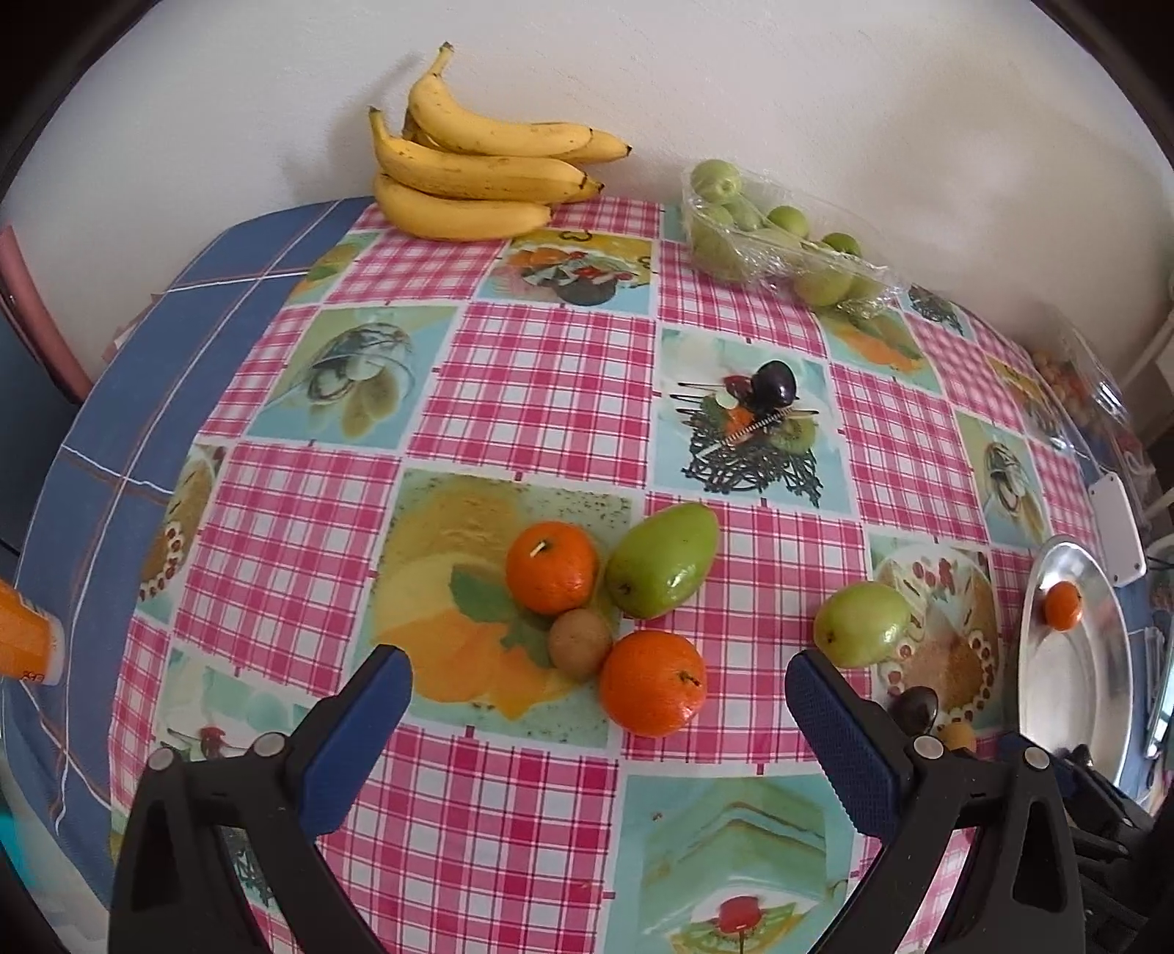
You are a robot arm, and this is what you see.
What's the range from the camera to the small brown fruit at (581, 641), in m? ~0.16 m
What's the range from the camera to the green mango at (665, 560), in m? ~0.17 m
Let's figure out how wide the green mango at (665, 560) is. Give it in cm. ~4 cm
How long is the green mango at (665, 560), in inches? ~2 in
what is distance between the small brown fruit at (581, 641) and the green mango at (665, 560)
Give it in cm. ~4 cm
